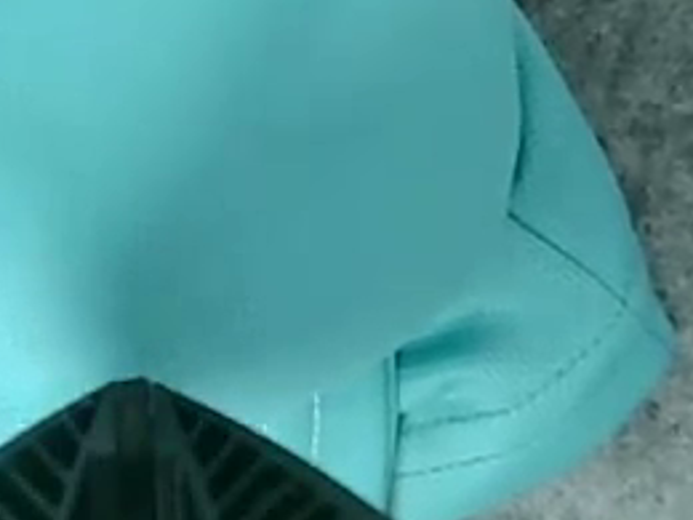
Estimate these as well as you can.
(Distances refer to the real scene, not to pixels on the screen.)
[INFO] the spot at (195, 36) to the spot at (97, 409) straight line: 4.1 cm
[INFO] the spot at (81, 393) depth value: 13.1 cm
[INFO] line length the spot at (193, 81) to the spot at (41, 268): 2.6 cm
[INFO] the spot at (193, 81) distance from lens: 12.8 cm
[INFO] the spot at (182, 284) distance from viewpoint: 13.2 cm
[INFO] the spot at (97, 409) depth: 11.8 cm
[INFO] measured depth of the spot at (41, 268): 12.2 cm
[INFO] the spot at (25, 313) depth (from camera): 12.3 cm
